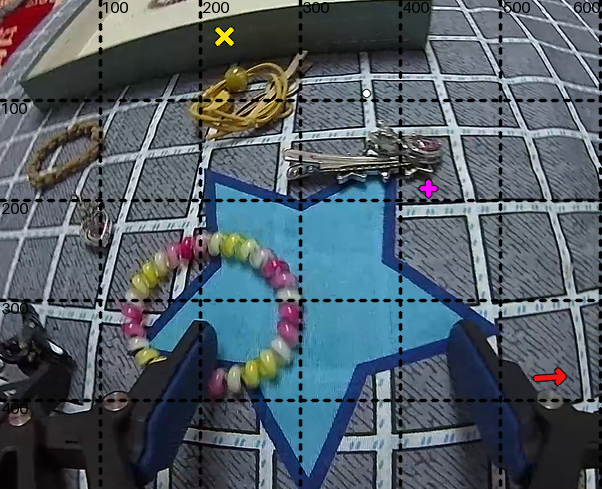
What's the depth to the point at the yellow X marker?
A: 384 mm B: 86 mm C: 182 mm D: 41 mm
C
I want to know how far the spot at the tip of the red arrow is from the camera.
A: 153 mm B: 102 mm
B
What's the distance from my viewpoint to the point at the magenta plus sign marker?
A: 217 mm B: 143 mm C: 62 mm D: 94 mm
B
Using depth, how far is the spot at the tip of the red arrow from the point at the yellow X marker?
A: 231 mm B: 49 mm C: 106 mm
A
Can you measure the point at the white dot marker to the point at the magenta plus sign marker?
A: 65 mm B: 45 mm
A
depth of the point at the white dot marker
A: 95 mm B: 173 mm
B
